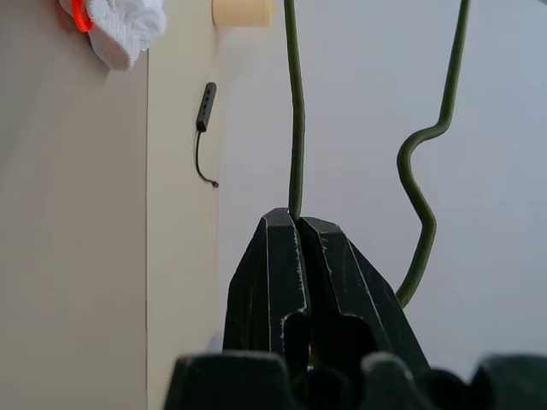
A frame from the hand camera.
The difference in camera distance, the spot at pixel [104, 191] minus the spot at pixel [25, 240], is 7.9 cm.
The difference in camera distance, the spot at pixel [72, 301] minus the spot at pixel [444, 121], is 13.8 cm.
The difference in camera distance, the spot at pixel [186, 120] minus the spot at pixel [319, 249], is 41.0 cm.
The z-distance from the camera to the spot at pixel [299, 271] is 6.5 cm.
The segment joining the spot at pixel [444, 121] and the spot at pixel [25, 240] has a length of 23.5 cm.
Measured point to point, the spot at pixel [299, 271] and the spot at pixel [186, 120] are 45.3 cm apart.
